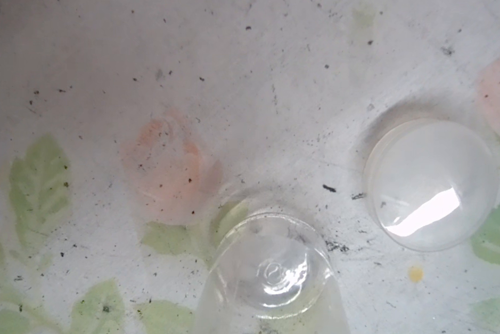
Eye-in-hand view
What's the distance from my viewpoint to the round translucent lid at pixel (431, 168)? 16.7 cm
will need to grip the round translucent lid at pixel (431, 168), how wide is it 6.3 cm
